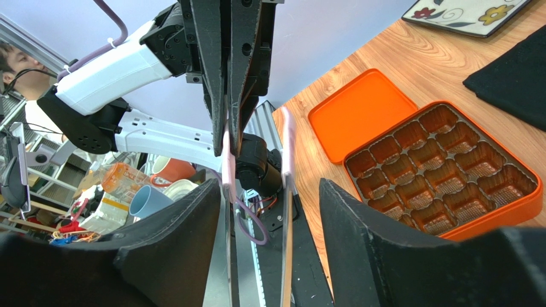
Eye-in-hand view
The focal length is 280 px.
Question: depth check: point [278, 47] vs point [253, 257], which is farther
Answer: point [278, 47]

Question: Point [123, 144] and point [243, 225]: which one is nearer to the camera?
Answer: point [123, 144]

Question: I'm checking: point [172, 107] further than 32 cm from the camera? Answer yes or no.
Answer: yes

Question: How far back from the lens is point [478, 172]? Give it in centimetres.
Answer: 36.8 cm

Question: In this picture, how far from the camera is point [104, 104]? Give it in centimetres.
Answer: 39.3 cm

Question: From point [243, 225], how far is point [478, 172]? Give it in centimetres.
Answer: 42.7 cm

